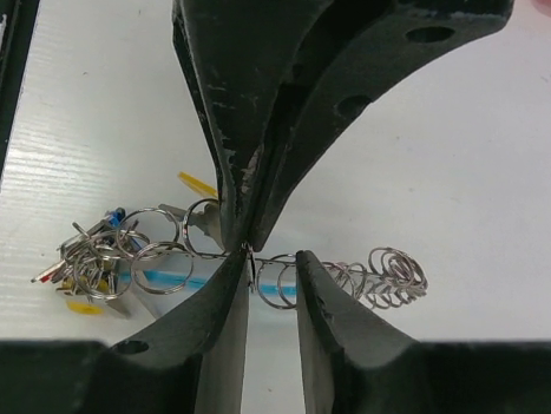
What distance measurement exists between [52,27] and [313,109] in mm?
249

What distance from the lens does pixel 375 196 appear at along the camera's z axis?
13.76 inches

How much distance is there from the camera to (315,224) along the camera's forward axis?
32.6 cm

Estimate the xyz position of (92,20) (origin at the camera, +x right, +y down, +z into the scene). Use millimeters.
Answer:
(-117, -119, 294)

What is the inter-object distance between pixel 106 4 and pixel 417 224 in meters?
0.271

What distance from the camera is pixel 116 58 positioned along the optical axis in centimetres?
29.5

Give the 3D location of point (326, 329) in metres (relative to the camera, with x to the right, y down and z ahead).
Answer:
(0.009, 0.022, 0.084)

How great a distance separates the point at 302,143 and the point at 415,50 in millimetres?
41

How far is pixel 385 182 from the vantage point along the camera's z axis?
1.166 feet

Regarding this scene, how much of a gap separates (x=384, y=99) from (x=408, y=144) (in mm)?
41

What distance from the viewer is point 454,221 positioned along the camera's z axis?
37.4 centimetres

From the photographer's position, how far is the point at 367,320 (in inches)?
3.50

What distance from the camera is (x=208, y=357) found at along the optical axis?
0.222ft

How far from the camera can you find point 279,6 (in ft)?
0.211

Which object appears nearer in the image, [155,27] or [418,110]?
[155,27]

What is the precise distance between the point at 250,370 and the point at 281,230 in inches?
3.66

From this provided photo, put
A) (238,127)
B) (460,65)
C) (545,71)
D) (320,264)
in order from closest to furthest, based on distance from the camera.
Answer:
1. (238,127)
2. (320,264)
3. (460,65)
4. (545,71)

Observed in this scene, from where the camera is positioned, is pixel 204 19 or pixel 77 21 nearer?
pixel 204 19

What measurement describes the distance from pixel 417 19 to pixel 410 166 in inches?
12.28

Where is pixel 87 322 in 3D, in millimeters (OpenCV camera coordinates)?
(-106, 65, 260)

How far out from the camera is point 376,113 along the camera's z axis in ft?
1.196

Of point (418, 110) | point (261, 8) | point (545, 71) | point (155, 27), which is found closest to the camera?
point (261, 8)

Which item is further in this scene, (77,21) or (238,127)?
(77,21)
